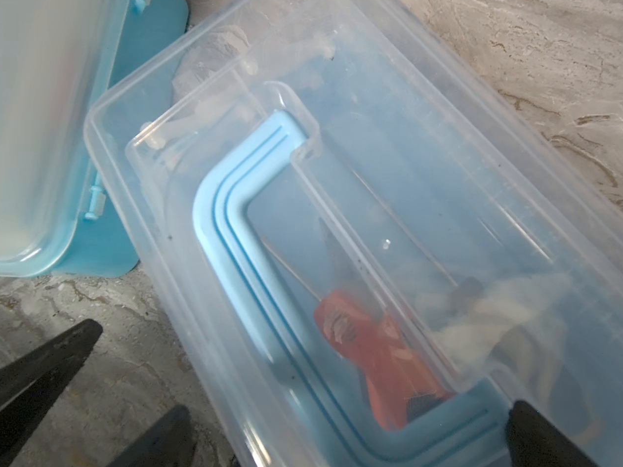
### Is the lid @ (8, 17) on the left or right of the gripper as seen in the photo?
Looks like left.

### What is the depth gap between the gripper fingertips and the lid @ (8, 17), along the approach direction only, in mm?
About 145 millimeters.

